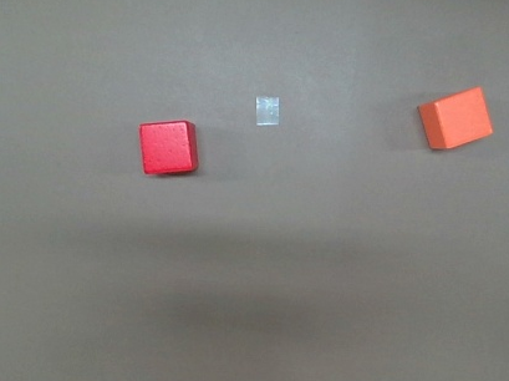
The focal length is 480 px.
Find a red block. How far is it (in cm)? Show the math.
Position in the image: (169, 151)
Opposite edges: (140, 149), (195, 145)
Apparent size = sqrt((195 - 140)^2 + (149 - 145)^2) = 55 px
Real size: about 5.4 cm
Distance from the camera = focal length * real size / apparent size = 480 * 5.4 / 55 = 47.1 cm
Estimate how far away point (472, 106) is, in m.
0.474
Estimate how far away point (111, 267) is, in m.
0.541
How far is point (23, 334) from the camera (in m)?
0.551
